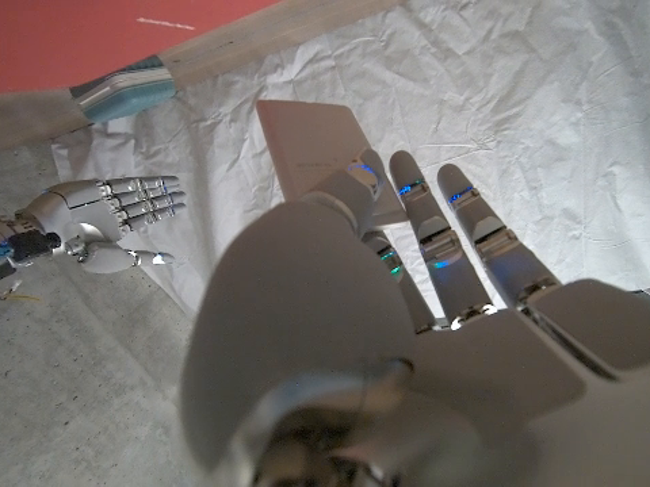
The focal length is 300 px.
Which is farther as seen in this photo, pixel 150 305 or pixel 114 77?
pixel 150 305

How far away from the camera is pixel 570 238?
77.3 cm

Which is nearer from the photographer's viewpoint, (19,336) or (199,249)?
(19,336)

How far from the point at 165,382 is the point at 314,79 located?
1075 millimetres

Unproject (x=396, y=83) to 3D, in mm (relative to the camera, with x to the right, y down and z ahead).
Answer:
(176, -357, 728)

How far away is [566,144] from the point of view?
682 millimetres

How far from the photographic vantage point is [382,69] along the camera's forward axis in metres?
0.723

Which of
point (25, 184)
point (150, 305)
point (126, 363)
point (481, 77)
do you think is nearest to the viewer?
point (481, 77)

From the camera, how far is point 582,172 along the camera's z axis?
69.8 cm

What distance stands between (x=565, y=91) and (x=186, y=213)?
108.0cm

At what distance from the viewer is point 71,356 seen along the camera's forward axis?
3.001ft

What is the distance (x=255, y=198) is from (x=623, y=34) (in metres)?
0.961

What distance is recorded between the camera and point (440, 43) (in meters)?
0.675

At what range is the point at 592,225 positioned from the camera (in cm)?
74.4

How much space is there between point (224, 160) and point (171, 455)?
0.959 m

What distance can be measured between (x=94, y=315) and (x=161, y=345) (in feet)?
0.832

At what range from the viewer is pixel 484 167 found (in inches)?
29.63

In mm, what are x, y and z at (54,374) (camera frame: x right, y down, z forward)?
(-692, 315, 871)

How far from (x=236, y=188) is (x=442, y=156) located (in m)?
0.593

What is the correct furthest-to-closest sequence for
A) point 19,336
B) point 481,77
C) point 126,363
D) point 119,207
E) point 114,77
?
point 126,363
point 19,336
point 481,77
point 119,207
point 114,77

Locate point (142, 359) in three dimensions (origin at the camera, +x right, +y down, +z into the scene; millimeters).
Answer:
(-609, 365, 1101)

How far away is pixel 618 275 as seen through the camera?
0.782 m

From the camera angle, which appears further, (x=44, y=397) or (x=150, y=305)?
(x=150, y=305)
